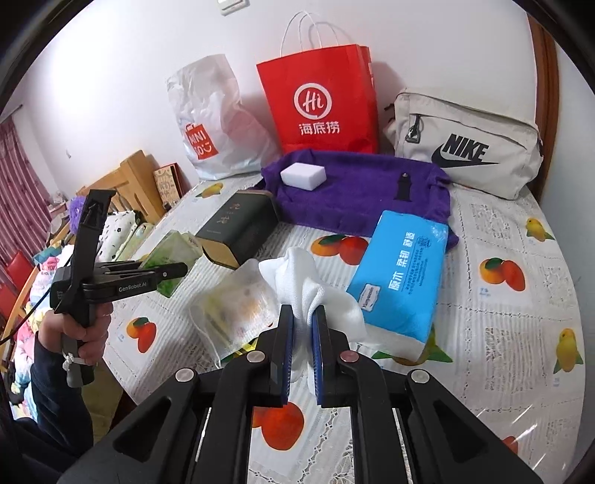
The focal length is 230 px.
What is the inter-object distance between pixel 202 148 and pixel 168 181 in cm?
49.0

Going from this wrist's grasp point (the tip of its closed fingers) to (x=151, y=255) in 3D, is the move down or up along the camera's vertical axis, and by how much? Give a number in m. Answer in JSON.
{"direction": "up", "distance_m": 0.033}

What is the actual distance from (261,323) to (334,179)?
0.333 metres

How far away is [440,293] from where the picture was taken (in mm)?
238

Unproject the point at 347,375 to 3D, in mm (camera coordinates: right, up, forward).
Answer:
(16, -42, 71)

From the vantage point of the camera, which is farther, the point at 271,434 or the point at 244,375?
the point at 271,434

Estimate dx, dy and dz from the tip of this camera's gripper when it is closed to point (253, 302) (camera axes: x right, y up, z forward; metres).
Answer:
(-0.055, -0.017, 0.115)

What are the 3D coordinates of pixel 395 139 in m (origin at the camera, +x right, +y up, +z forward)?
(0.207, 0.252, 0.433)

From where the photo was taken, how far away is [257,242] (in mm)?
347

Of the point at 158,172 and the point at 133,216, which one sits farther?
the point at 133,216

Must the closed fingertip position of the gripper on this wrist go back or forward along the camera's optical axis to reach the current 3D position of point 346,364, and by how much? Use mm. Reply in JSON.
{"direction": "back", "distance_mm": 58}

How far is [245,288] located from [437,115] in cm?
45.7

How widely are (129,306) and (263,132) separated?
496mm

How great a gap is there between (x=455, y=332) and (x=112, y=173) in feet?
4.707

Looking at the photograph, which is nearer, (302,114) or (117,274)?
(117,274)

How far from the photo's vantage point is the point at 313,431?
169 mm

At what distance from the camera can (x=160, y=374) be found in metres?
0.234

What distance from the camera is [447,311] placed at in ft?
0.724

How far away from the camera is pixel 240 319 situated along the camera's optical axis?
236 millimetres

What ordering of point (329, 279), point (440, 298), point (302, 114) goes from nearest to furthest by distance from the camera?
point (440, 298) < point (329, 279) < point (302, 114)

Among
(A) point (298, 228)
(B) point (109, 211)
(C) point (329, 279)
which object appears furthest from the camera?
(B) point (109, 211)

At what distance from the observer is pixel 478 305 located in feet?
0.694

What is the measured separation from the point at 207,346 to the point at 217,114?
1.507ft

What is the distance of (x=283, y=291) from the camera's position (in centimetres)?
13.3

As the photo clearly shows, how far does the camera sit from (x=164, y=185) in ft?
2.834

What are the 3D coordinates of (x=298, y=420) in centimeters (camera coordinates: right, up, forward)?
(-0.4, -16.2, 18.0)

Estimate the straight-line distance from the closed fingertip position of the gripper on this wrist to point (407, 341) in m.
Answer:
0.106
